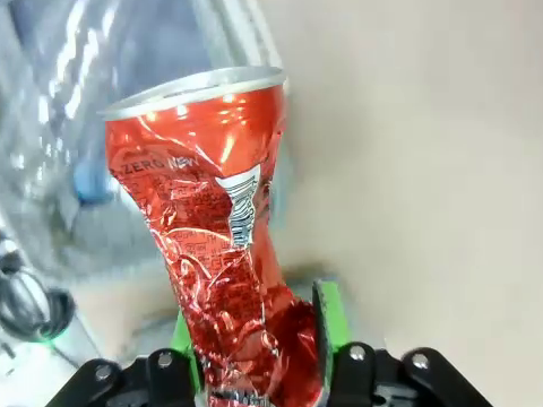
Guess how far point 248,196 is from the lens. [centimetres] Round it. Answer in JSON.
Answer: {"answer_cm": 10}
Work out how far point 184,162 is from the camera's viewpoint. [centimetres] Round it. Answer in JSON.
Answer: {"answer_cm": 10}
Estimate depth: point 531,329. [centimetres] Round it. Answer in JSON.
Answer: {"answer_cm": 40}
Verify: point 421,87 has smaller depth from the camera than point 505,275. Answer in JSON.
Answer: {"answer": true}
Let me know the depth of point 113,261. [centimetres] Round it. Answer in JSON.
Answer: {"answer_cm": 30}
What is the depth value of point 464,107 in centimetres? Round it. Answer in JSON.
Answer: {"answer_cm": 32}
